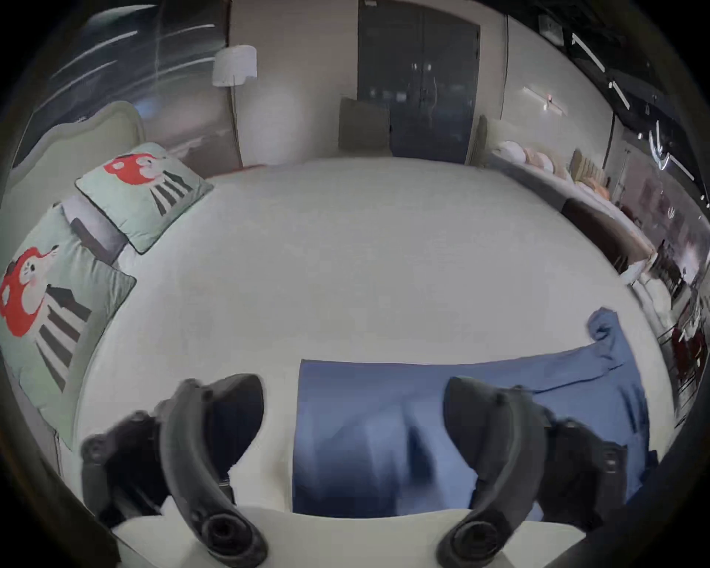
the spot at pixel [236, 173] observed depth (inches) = 30.4
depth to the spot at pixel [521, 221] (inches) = 18.7
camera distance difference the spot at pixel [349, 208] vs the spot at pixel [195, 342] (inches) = 9.7
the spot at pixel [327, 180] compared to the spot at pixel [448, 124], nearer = spot at pixel [327, 180]
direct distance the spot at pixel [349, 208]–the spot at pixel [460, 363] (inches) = 15.6
